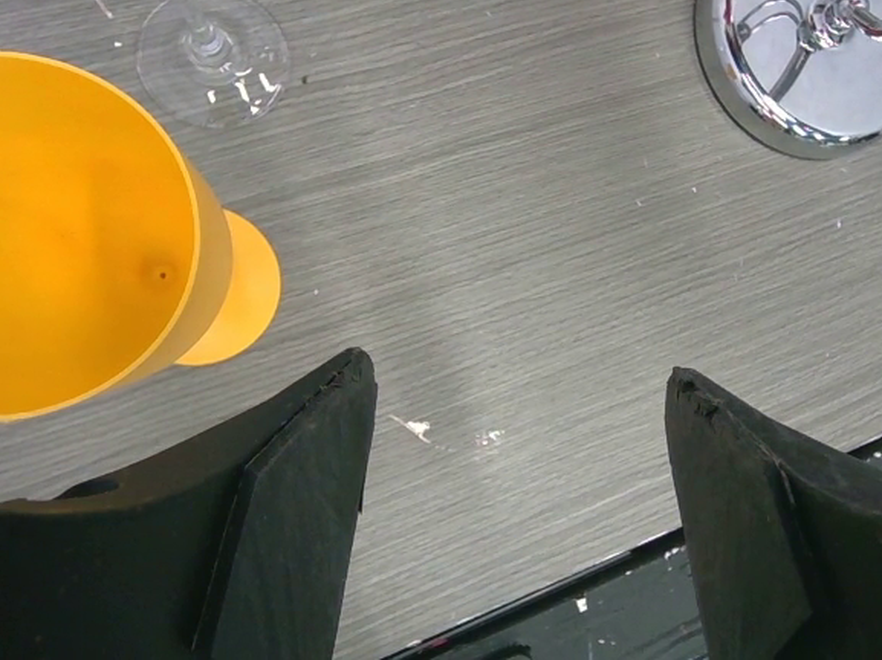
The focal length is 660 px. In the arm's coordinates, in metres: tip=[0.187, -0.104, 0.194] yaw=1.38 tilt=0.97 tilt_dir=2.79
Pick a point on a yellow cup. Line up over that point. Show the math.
Yellow cup: at (78, 274)
Where the gripper would land: (440, 358)
Offset right in the image ≈ -0.134 m
Offset up in the image ≈ 0.032 m
Image right, in the arm's axes = (cos(yaw), sin(yaw)) = (cos(1.38), sin(1.38)) = (0.190, 0.982)
Image up, in the arm's axes = (-sin(yaw), cos(yaw)) = (-0.982, 0.190)
Move = offset right * image right + offset up * image up = -0.134 * (0.190, 0.982) + 0.032 * (-0.982, 0.190) = (-0.057, -0.126) m
New position = tip + move = (0.187, -0.104) + (-0.057, -0.126) = (0.130, -0.230) m
Length of the move = sqrt((-0.057)^2 + (-0.126)^2) = 0.138 m
Lined up before the move (within 0.02 m)? 0.138 >= 0.02, so no
